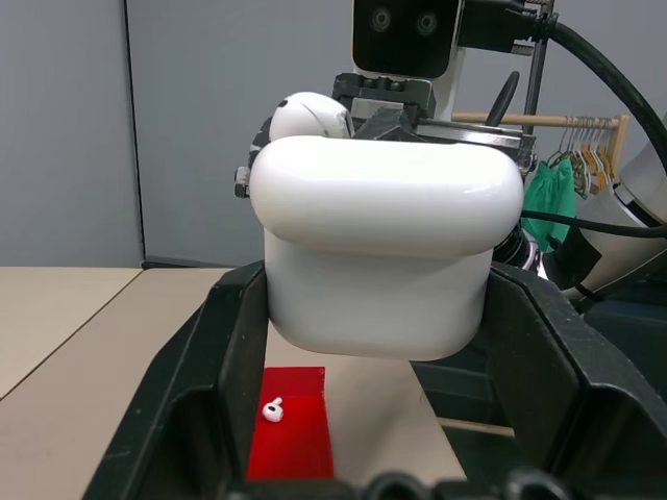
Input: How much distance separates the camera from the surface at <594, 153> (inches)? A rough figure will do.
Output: 39 inches
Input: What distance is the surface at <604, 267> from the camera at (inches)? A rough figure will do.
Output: 11 inches
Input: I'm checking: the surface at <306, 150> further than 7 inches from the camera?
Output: no
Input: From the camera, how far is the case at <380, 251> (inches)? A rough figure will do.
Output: 3 inches
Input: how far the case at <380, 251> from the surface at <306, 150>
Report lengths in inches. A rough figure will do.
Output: 1 inch
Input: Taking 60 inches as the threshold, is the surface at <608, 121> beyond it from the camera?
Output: no
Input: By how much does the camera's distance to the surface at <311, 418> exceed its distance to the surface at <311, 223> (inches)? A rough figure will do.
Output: 10 inches
